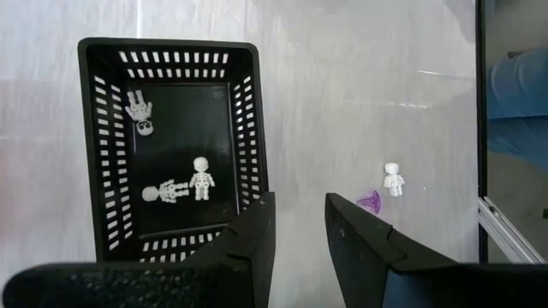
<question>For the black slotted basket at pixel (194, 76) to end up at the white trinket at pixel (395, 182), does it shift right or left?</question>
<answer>Right</answer>
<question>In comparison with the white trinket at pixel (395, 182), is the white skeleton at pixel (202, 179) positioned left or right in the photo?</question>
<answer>Left</answer>
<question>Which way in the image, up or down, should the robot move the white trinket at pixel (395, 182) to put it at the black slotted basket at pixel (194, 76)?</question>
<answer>Up</answer>
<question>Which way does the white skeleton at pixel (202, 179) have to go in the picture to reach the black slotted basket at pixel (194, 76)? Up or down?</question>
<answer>Up</answer>
